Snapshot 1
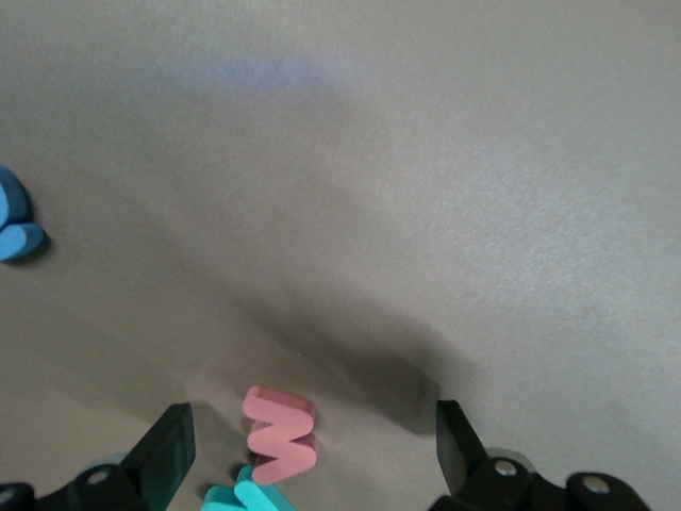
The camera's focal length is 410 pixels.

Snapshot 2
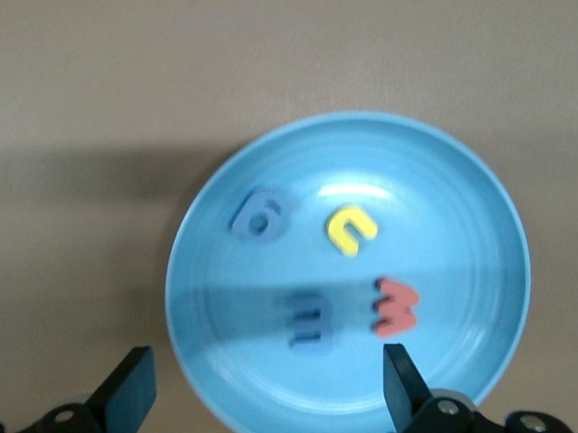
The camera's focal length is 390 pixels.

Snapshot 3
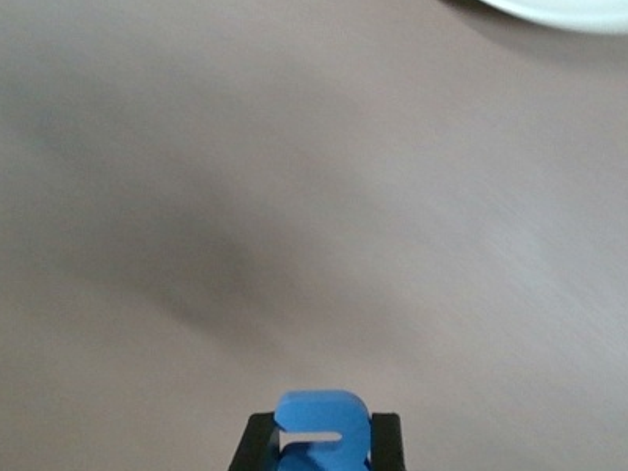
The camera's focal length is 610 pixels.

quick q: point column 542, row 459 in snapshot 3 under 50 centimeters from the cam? Yes.
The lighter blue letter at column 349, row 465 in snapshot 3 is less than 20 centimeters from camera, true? Yes.
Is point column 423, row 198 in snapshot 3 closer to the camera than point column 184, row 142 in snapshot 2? No.
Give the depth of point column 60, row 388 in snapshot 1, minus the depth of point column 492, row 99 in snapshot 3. -8.8 centimeters.
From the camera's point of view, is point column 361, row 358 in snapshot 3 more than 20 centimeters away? Yes.
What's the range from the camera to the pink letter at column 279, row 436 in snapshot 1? 14.4 centimeters.
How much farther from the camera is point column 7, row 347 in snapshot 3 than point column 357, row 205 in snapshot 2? 4.4 centimeters.
